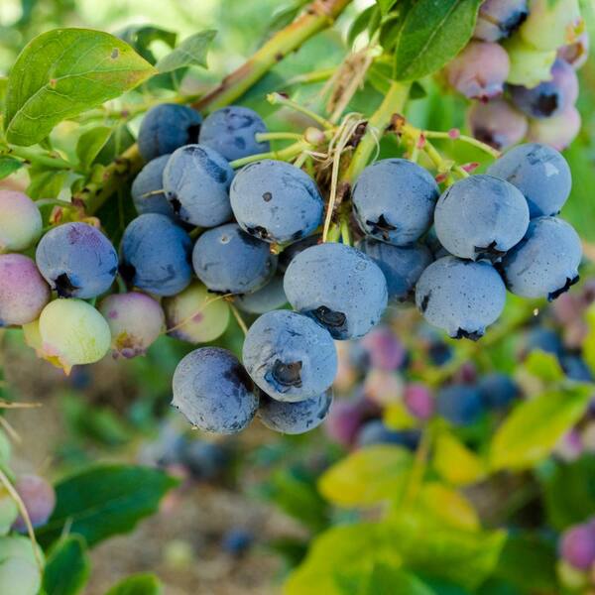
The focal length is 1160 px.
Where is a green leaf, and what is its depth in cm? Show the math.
Pixel: (67, 80)
Edges: (6, 112), (129, 47)
Apparent size = √((129 - 6)² + (112 - 47)²) = 139 px
Physical size ≈ 2.3 cm
Depth = focal length · physical size / apparent size = 1160 · 2.3 / 139 = 19.2 cm
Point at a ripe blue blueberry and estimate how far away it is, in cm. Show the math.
Pixel: (337, 289)
Edges: (292, 261), (381, 315)
Apparent size = √((381 - 292)² + (315 - 261)²) = 104 px
Physical size ≈ 1.5 cm
Depth = focal length · physical size / apparent size = 1160 · 1.5 / 104 = 16.7 cm
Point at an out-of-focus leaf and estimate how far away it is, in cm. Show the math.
Pixel: (537, 426)
Edges: (491, 464), (588, 386)
Apparent size = √((588 - 491)² + (464 - 386)²) = 124 px
Physical size ≈ 3.6 cm
Depth = focal length · physical size / apparent size = 1160 · 3.6 / 124 = 33.7 cm
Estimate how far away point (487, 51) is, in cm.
22.0
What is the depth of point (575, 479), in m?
0.390
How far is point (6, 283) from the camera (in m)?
0.183
